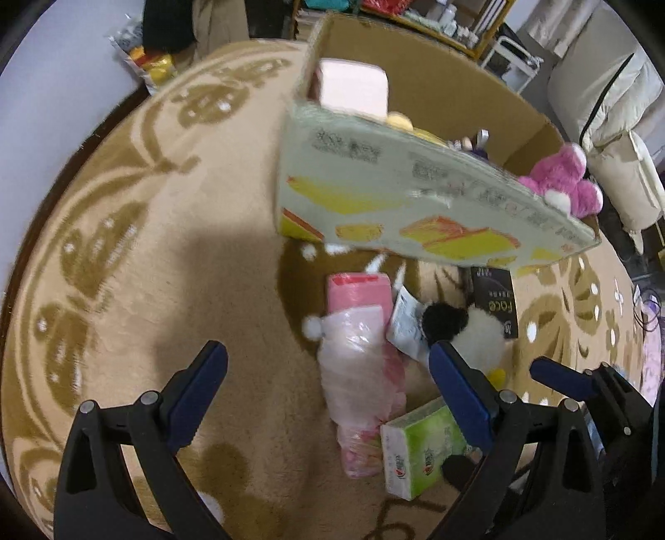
Please identify which of the surface at <439, 227> and the surface at <152, 187> is nearest the camera.
(A) the surface at <439, 227>
(B) the surface at <152, 187>
Answer: (A) the surface at <439, 227>
Please identify which of the surface at <172, 141> and the surface at <192, 465> is nearest the camera.
(A) the surface at <172, 141>
(B) the surface at <192, 465>
Answer: (B) the surface at <192, 465>
Please identify which of the surface at <227, 172> and the surface at <205, 99> is nearest the camera.
(A) the surface at <227, 172>
(B) the surface at <205, 99>
Answer: (A) the surface at <227, 172>
How far away does the surface at <135, 173> sit from the point where this was shot?
(A) 14.0 inches
(B) 28.6 inches
(C) 3.4 inches
(D) 6.9 inches
Answer: (D) 6.9 inches
